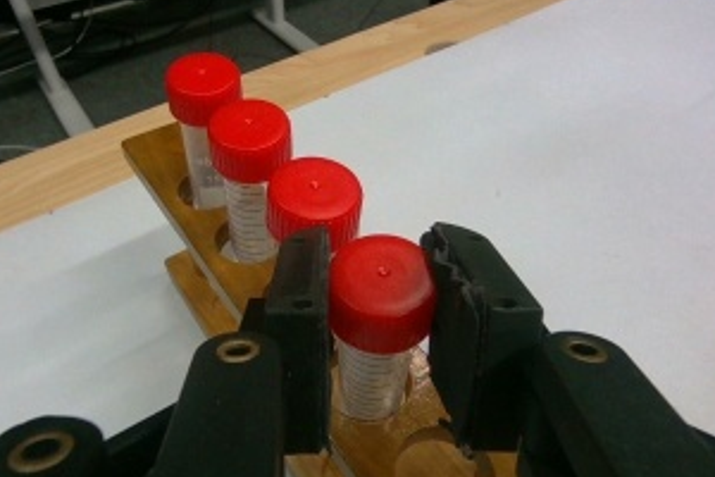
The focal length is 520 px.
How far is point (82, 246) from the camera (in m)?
0.281
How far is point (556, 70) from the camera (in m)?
0.402
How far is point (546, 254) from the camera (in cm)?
27.6
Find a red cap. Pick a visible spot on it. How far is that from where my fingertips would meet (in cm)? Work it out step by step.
Where the fingertips would meet: pixel (375, 288), depth ≈ 11.4 cm
Red cap: pixel (382, 306), depth ≈ 8.0 cm
Ahead = object depth - fingertip depth = 8.0 - 11.4 = -3.4 cm
Right of the fingertips ≈ -0.2 cm
Down from the fingertips ≈ 0.1 cm
Straight-line distance = √(ahead² + right² + down²) = √((-3.4)² + (-0.2)² + 0.1²) = 3.4 cm
